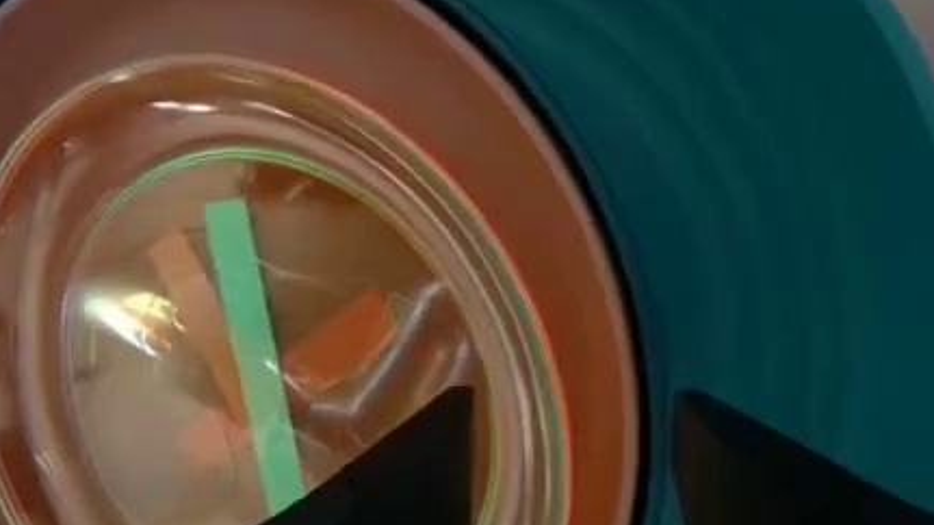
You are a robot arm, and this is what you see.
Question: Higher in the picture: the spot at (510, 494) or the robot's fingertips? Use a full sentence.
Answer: In the picture, the robot's fingertips appear higher than the spot at (510, 494).

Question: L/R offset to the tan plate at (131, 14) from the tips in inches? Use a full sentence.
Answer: Taken left-right from the claw, the tan plate at (131, 14) is located 3.4 in left.

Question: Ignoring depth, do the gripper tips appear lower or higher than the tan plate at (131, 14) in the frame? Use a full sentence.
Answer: In the frame, the gripper tips appear lower than the tan plate at (131, 14).

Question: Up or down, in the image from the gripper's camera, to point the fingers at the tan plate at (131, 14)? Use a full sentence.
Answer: Judging by the wrist camera, the tool tip reaches alignment with the tan plate at (131, 14) by moving up.

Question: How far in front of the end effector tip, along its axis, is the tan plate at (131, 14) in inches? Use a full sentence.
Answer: Along where the gripper points, the separation between its tips and the tan plate at (131, 14) is 1.9 in.

